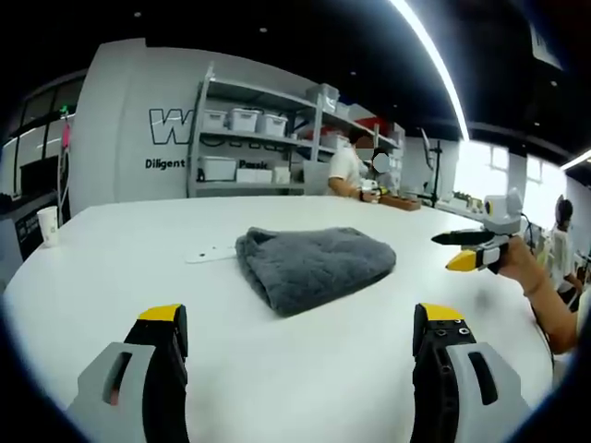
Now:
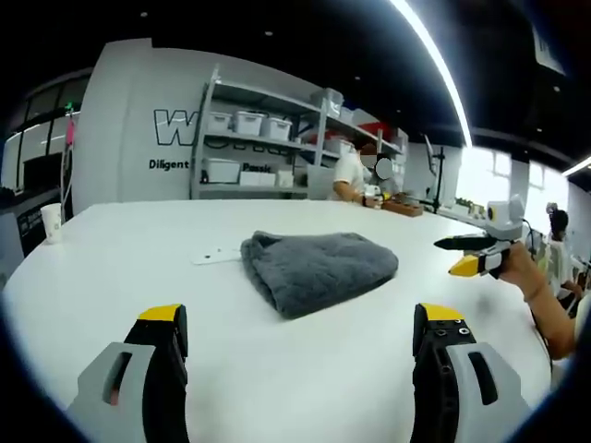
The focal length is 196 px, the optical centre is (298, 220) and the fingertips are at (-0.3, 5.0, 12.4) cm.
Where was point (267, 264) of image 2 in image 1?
[261, 261]
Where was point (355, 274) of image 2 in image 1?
[352, 270]
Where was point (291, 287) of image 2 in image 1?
[286, 285]
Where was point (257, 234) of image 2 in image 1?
[251, 231]
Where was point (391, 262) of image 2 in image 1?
[388, 257]
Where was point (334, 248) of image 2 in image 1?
[330, 244]
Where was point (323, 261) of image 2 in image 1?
[319, 257]
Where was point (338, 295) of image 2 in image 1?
[334, 292]
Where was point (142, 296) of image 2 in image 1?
[137, 296]
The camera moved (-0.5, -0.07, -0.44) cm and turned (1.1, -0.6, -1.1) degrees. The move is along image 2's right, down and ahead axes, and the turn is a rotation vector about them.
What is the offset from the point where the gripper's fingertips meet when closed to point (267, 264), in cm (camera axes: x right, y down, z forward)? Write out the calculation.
Same point in image 1: (261, 261)
Lens distortion: small
Corrected for the turn = (261, 261) rotated by (-1.1, 0.6, 1.1) degrees = (262, 264)
Shift in x = 262 - 267 = -5 px, too small to triangulate
Depth by eye: about 27.7 cm
Right of the camera: about -4.6 cm
Down from the camera: about 6.3 cm
Offset = (right, down, depth) - fingertips = (-4.6, 6.3, 27.7) - (-0.3, 5.0, 12.4) = (-4.3, 1.3, 15.3) cm
Would the fingertips close on that exact spot? no
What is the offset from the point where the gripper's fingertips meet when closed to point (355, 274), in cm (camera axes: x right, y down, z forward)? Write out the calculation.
Same point in image 1: (352, 270)
Lens distortion: small
Corrected for the turn = (352, 270) rotated by (-1.1, 0.6, 1.1) degrees = (353, 275)
Shift in x = 353 - 355 = -2 px, too small to triangulate
Depth by eye: about 26.7 cm
Right of the camera: about 8.2 cm
Down from the camera: about 7.7 cm
Offset = (right, down, depth) - fingertips = (8.2, 7.7, 26.7) - (-0.3, 5.0, 12.4) = (8.5, 2.7, 14.3) cm
Would the fingertips close on that exact spot? no
